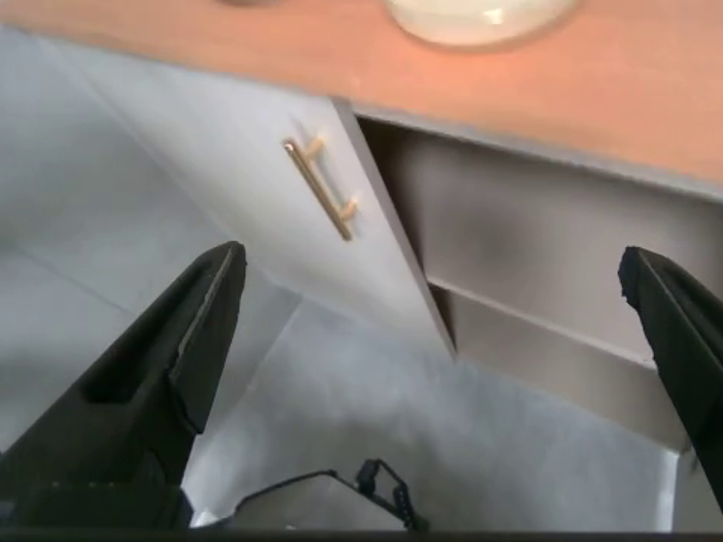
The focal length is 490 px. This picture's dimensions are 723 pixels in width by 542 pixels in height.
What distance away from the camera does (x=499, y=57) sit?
0.273 m

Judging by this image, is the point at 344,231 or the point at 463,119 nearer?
the point at 463,119

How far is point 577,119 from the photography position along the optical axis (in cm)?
23.5

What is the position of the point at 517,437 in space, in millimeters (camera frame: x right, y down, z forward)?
(293, 312, 906)

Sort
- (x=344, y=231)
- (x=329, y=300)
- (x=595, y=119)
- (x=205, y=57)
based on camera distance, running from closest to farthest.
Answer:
(x=595, y=119) → (x=205, y=57) → (x=344, y=231) → (x=329, y=300)

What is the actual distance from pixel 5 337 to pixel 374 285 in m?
0.497

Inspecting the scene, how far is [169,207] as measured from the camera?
0.820 m

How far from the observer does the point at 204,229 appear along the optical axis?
893mm

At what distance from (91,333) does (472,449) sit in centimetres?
68.3

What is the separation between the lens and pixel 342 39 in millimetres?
319

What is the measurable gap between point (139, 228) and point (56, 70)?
0.827ft

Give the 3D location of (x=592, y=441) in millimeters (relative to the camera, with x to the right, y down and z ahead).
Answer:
(417, 309, 858)

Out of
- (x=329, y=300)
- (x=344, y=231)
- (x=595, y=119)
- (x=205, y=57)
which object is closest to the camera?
(x=595, y=119)

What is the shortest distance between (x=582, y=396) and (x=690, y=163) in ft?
2.095

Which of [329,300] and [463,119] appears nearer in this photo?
[463,119]

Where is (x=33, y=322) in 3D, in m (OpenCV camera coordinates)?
(-0.449, 0.071, 0.712)

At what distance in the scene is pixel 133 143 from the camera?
72.7cm

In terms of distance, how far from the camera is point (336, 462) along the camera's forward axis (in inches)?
39.49

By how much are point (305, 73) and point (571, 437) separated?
82.2cm

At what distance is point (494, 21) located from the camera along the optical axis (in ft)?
0.848

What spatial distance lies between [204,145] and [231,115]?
12.4cm

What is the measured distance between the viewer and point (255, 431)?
1095 mm

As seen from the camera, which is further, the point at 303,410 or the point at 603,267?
the point at 303,410
